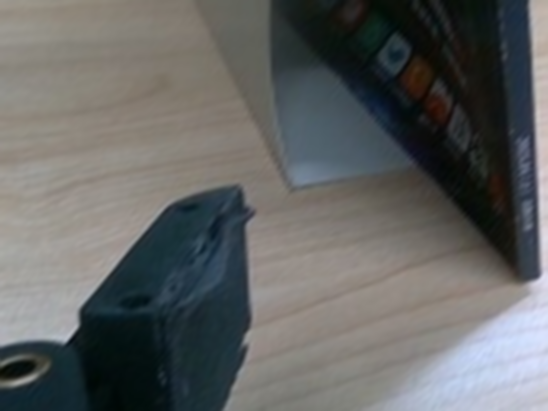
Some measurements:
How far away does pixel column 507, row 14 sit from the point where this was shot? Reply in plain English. Maybe 0.132 meters.
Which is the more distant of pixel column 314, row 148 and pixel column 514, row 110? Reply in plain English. Farther: pixel column 314, row 148
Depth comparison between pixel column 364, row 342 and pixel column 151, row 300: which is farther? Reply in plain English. My answer is pixel column 364, row 342.
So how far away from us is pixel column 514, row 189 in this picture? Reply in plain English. Approximately 0.172 meters.
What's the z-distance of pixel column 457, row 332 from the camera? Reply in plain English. Depth: 0.198 meters.
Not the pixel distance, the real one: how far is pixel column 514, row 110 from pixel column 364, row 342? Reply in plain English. Straight line: 0.078 meters.
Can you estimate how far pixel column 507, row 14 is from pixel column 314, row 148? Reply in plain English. The distance is about 0.112 meters.
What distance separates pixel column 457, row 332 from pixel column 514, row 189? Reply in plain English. 0.050 meters or so.
